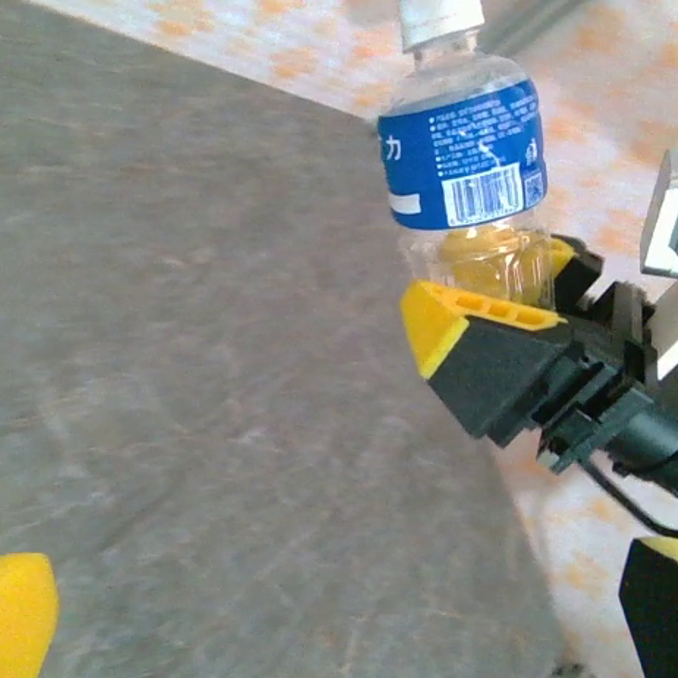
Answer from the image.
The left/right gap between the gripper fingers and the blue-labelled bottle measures 4cm to the right.
